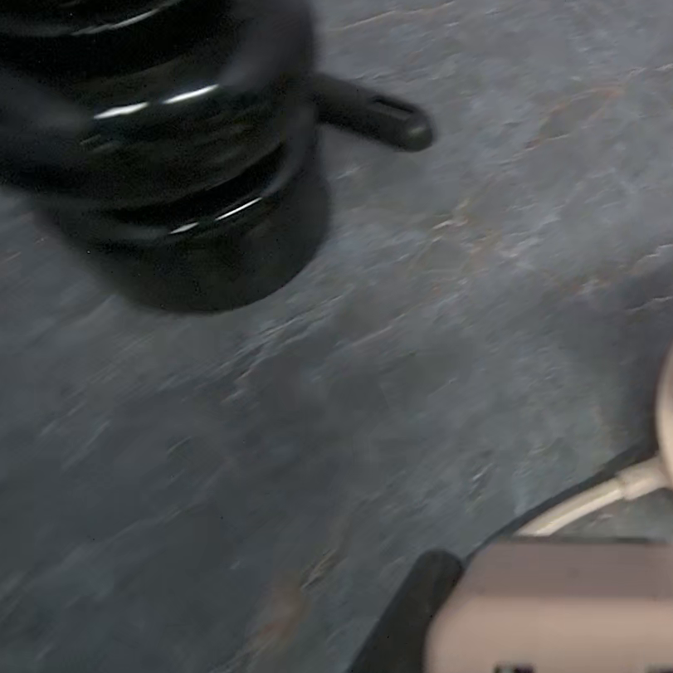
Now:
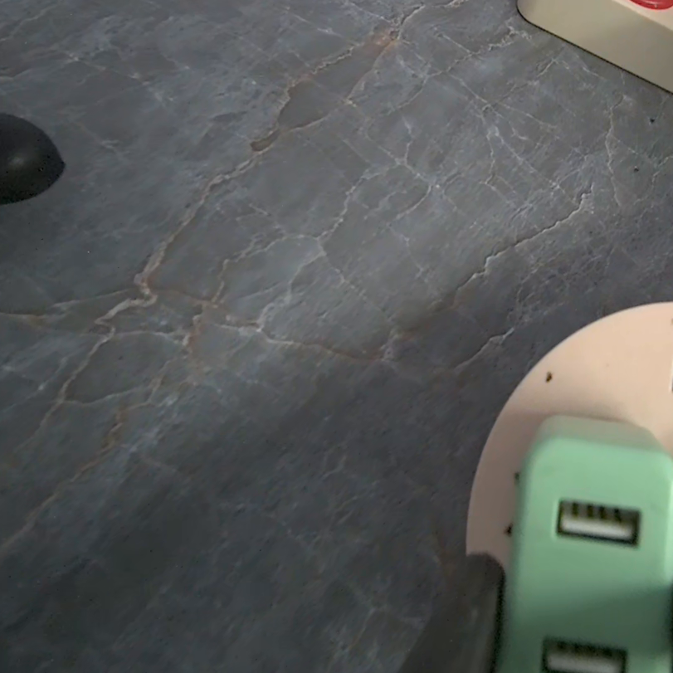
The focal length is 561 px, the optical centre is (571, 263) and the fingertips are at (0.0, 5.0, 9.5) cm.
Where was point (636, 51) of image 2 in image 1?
out of view
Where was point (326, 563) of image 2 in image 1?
[535, 398]
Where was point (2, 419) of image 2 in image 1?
[385, 267]
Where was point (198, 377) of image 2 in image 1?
[480, 272]
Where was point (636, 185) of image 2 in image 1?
out of view
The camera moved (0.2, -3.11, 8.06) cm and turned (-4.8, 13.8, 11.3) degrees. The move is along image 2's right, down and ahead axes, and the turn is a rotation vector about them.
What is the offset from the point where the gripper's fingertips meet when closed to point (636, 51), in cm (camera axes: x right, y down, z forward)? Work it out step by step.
In image 1: out of view, so can't triangulate
Depth by eye ≈ 25.5 cm
Right of the camera ≈ 2.9 cm
Down from the camera ≈ -9.1 cm
From the fingertips = (right, down, depth) − fingertips = (2.9, -9.1, 25.5) − (0.0, 5.0, 9.5) = (2.9, -14.1, 16.0) cm
Between the fingers? no
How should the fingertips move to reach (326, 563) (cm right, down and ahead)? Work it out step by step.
In image 1: (535, 398)
Lens distortion: small
Corrected for the turn = (535, 398) rotated by (4.8, -13.8, -11.3) degrees = (421, 372)
Disparity in y = 372 − 563 = -191 px
Pixels from centre = 372 − 263 = 109 px
Depth = (focal length × move down − pixels from centre × move ahead) / disparity = (561 × (-3.11) − 109 × 8.06) / (-191) = (-1744.71 − 878.54) / (-191) = -2623.25 / (-191) = 13.7 cm
Right of the camera ≈ -6.0 cm
Down from the camera ≈ 6.9 cm
From the fingertips = (right, down, depth) − fingertips = (-6.0, 6.9, 13.7) − (0.0, 5.0, 9.5) = (-6.0, 1.9, 4.2) cm
Between the fingers? no
